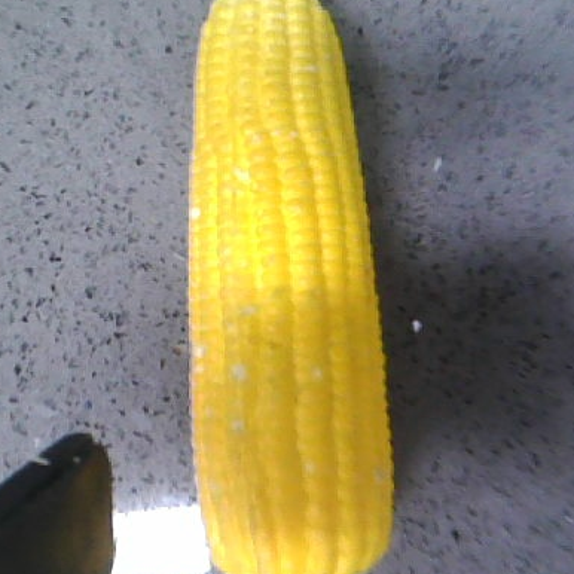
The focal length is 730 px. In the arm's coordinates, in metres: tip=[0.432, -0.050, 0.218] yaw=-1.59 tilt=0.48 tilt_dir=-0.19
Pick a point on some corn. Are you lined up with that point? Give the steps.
Corn: pixel (289, 384)
Where the gripper would land: (336, 441)
Error right in the image ~ -0.011 m
Error up in the image ~ 0.015 m
Image right, in the arm's axes = (cos(yaw), sin(yaw)) = (cos(-1.59), sin(-1.59)) = (-0.019, -1.000)
Image up, in the arm's axes = (-sin(yaw), cos(yaw)) = (1.000, -0.019)
Move = error right * image right + error up * image up = -0.011 * (-0.019, -1.000) + 0.015 * (1.000, -0.019) = (0.015, 0.011) m
Target = tip + move = (0.432, -0.050) + (0.015, 0.011) = (0.447, -0.039) m
Distance to move = sqrt(0.015**2 + 0.011**2) = 0.019 m
Lined up (within 0.02 m)? 0.019 < 0.02, so yes
